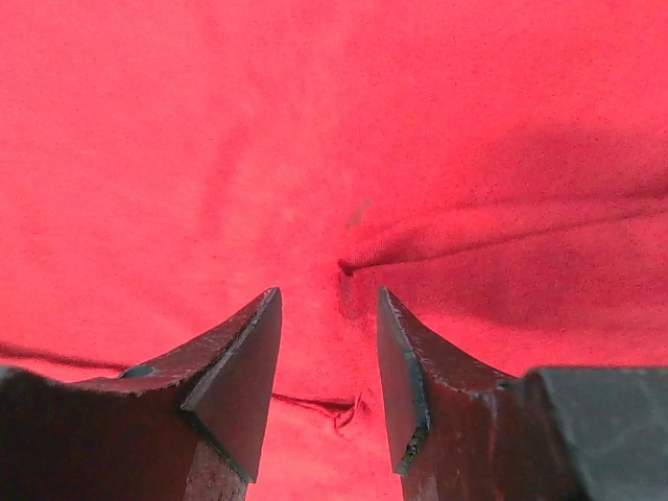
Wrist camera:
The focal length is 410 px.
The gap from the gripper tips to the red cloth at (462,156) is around 8 centimetres.
